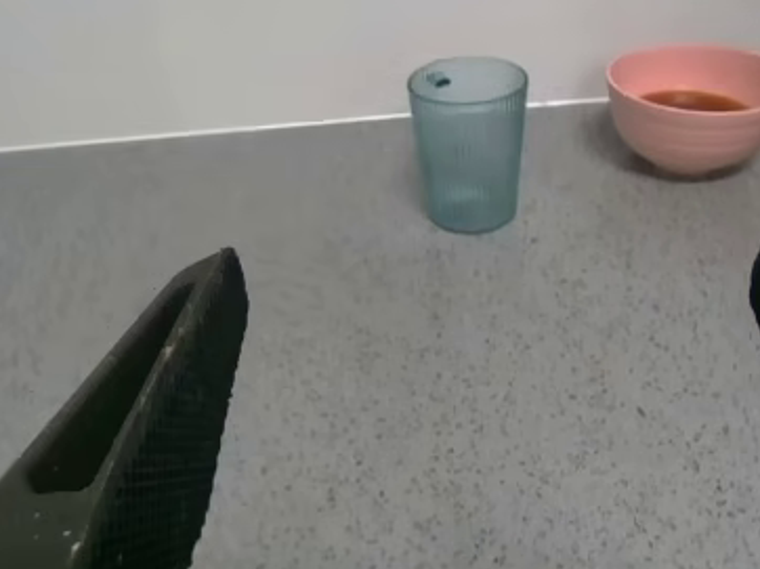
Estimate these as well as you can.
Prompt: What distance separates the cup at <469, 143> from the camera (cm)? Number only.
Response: 46.1

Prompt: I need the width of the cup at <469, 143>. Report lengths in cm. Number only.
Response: 7.4

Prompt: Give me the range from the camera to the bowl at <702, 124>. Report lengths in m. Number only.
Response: 0.497

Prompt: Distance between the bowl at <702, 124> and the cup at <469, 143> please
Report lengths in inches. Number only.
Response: 7.0

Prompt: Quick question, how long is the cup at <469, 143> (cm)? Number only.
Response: 13.1

